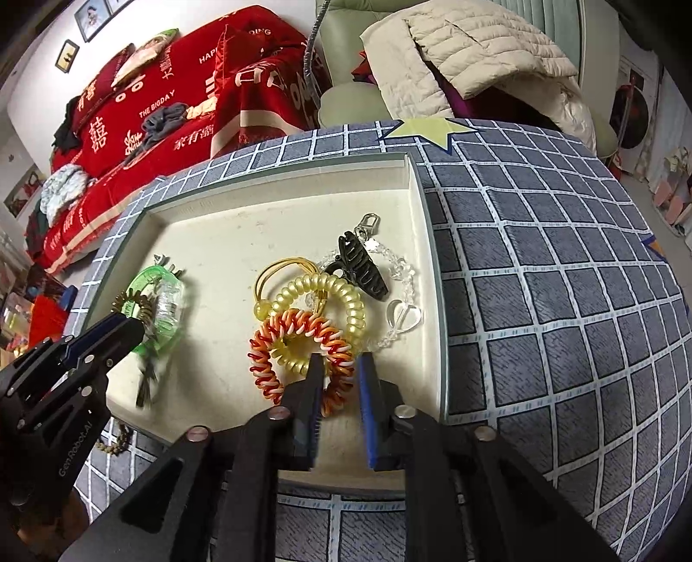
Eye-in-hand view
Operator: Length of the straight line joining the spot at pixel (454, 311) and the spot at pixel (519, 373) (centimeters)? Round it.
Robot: Somewhere around 5cm.
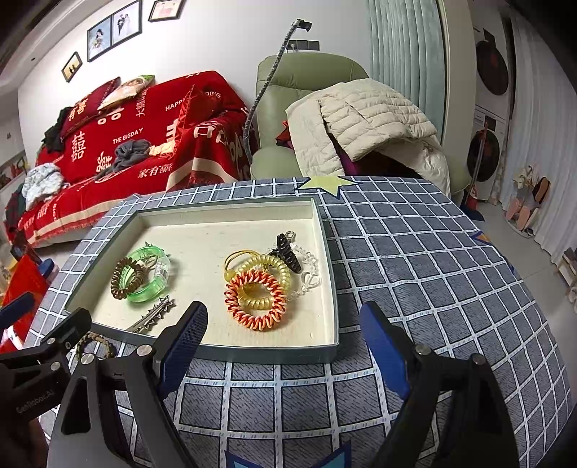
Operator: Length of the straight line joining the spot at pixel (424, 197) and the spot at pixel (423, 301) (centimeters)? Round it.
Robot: Somewhere around 27cm.
